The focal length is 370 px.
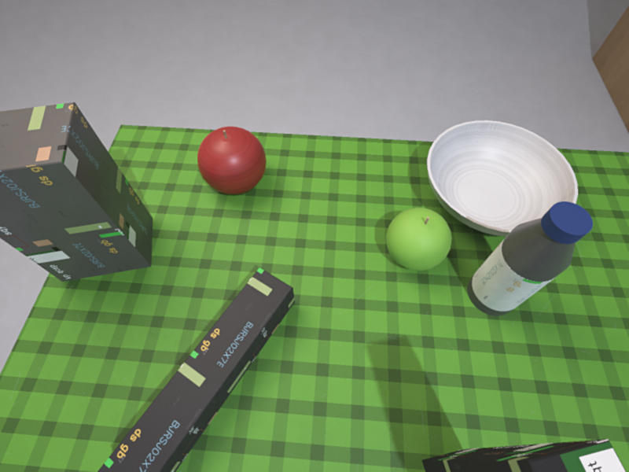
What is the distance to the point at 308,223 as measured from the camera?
44.8cm

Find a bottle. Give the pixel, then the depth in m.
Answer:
(528,259), 0.301 m

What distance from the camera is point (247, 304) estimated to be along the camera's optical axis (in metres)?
0.353

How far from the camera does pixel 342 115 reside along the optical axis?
4.950ft

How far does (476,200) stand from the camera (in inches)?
18.09

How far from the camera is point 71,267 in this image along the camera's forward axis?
0.388 meters

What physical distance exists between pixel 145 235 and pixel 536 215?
447 millimetres

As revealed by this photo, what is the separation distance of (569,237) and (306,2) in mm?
2076

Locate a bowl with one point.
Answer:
(498, 175)

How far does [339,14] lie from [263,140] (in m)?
1.696

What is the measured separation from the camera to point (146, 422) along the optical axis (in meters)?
0.302

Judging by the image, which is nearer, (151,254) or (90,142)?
(90,142)

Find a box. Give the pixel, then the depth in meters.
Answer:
(68, 197), 0.301 meters

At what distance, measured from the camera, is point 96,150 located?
1.078 feet

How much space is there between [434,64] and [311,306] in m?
1.630

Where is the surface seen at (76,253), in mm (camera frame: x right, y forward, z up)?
(-235, 369, -17)

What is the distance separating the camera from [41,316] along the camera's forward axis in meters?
0.389

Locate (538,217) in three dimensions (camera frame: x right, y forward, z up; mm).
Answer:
(258, 431, 21)

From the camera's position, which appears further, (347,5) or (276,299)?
(347,5)

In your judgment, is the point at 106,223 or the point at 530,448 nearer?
the point at 530,448
